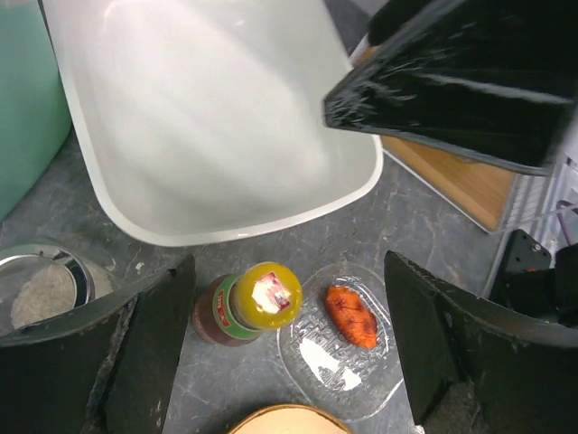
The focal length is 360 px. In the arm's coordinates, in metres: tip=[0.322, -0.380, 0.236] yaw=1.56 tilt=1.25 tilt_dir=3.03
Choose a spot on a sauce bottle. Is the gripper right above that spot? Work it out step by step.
Sauce bottle: pixel (239, 306)
Where the gripper would land: (272, 277)
Offset right in the picture ≈ -0.013 m
Offset up in the picture ≈ -0.014 m
Picture right, in the arm's axes = (cos(yaw), sin(yaw)) = (cos(1.56), sin(1.56)) = (0.011, 1.000)
Picture up, in the arm's axes = (-sin(yaw), cos(yaw)) = (-1.000, 0.011)
Move = offset right × picture right + offset up × picture up = -0.013 × (0.011, 1.000) + (-0.014) × (-1.000, 0.011) = (0.014, -0.013) m
Target = tip + move = (0.322, -0.380) + (0.014, -0.013) = (0.336, -0.393) m
Distance to move = √(0.014² + (-0.013)²) = 0.019 m
Lined up (within 0.02 m)? 0.019 < 0.02, so yes
